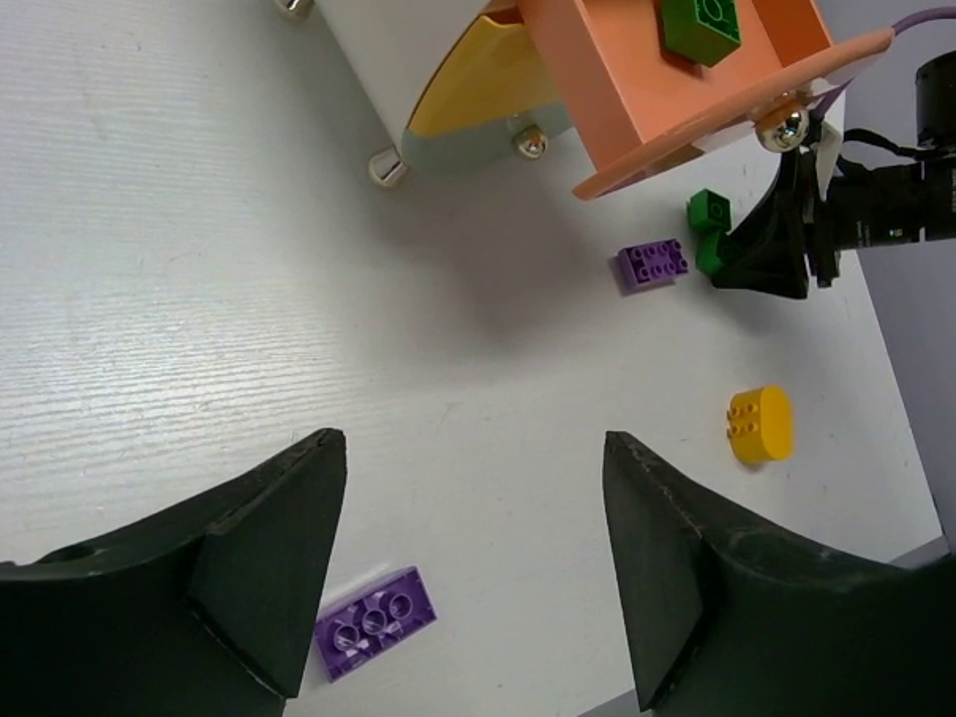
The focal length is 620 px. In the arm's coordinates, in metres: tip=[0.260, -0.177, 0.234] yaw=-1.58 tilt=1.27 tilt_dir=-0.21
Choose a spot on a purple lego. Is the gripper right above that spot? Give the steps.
Purple lego: at (359, 627)
Going straight down, the gripper lands at: (269, 518)
Gap right in the image ≈ 0.049 m
Gap up in the image ≈ -0.056 m
Image right, in the arm's axes = (cos(yaw), sin(yaw)) = (cos(-1.58), sin(-1.58)) = (-0.009, -1.000)
Image up, in the arm's axes = (-sin(yaw), cos(yaw)) = (1.000, -0.009)
Move = gap right · image right + gap up · image up = 0.049 · (-0.009, -1.000) + (-0.056) · (1.000, -0.009) = (-0.056, -0.048) m
Goal = tip + move = (0.260, -0.177) + (-0.056, -0.048) = (0.204, -0.225) m
Length of the move = √((-0.056)² + (-0.048)²) = 0.074 m
Lined up (within 0.02 m)? 0.074 ≥ 0.02, so no
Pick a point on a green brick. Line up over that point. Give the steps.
Green brick: at (700, 16)
Going straight down, the gripper lands at: (269, 518)
Gap right in the image ≈ 0.127 m
Gap up in the image ≈ 0.221 m
Image right, in the arm's axes = (cos(yaw), sin(yaw)) = (cos(-1.58), sin(-1.58)) = (-0.009, -1.000)
Image up, in the arm's axes = (-sin(yaw), cos(yaw)) = (1.000, -0.009)
Move = gap right · image right + gap up · image up = 0.127 · (-0.009, -1.000) + 0.221 · (1.000, -0.009) = (0.220, -0.129) m
Goal = tip + move = (0.260, -0.177) + (0.220, -0.129) = (0.480, -0.306) m
Length of the move = √(0.220² + (-0.129)²) = 0.255 m
Lined up before the move (within 0.02 m)? 0.255 ≥ 0.02, so no
